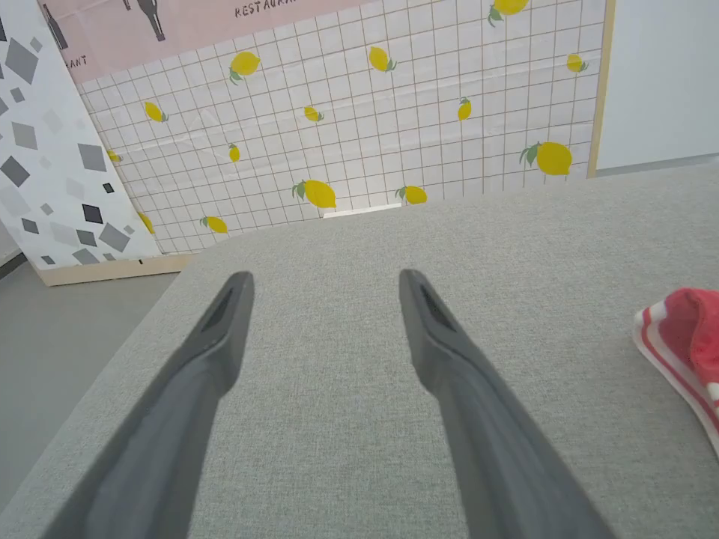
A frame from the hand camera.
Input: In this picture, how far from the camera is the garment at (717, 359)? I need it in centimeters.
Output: 20.3 cm
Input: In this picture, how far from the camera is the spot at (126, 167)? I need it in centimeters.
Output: 98.2 cm
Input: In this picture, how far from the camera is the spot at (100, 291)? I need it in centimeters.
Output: 120.8 cm
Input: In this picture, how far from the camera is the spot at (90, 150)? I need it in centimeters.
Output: 94.4 cm
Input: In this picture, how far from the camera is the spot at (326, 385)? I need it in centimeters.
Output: 26.4 cm
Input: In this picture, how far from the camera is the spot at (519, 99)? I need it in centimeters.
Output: 87.4 cm
